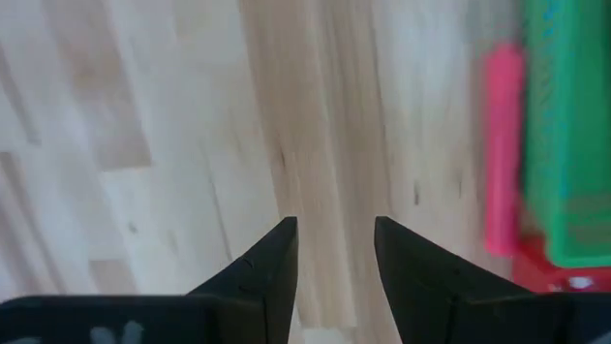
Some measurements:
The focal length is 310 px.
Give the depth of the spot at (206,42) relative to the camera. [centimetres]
20
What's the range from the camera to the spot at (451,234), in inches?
8
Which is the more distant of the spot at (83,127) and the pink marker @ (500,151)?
spot at (83,127)
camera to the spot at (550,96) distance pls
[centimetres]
14
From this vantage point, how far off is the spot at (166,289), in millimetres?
261
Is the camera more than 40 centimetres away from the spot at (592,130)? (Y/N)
N
